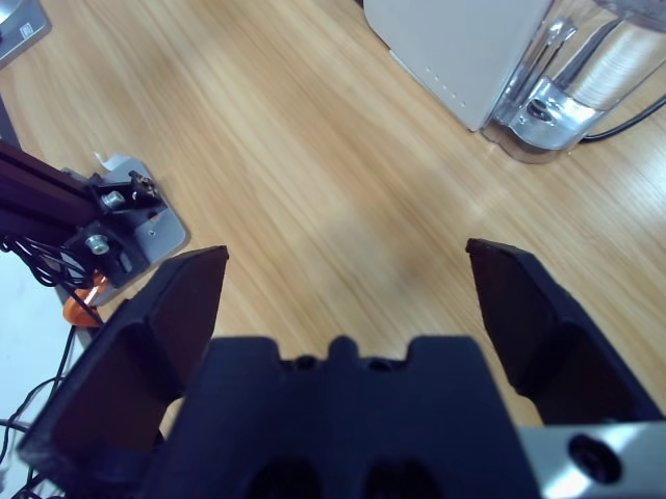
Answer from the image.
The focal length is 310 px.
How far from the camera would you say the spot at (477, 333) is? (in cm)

Approximately 25.5cm.

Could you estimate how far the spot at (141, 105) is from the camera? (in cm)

Approximately 32.8cm.

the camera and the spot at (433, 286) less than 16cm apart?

No.

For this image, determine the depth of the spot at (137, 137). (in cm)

Approximately 32.0cm.

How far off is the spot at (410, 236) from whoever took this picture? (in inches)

Approximately 10.9in.

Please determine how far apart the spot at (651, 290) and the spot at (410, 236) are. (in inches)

Approximately 8.0in.

